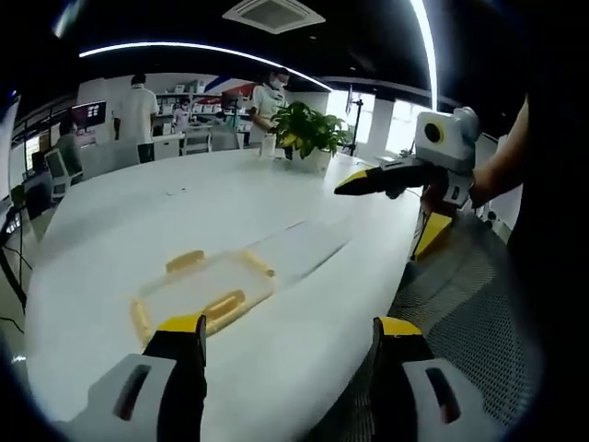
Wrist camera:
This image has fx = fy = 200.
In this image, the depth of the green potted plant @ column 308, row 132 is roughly 77 cm.
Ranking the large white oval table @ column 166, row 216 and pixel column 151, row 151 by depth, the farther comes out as pixel column 151, row 151.
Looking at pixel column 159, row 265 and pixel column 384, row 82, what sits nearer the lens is pixel column 159, row 265.
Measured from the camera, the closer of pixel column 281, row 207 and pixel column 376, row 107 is pixel column 281, row 207.
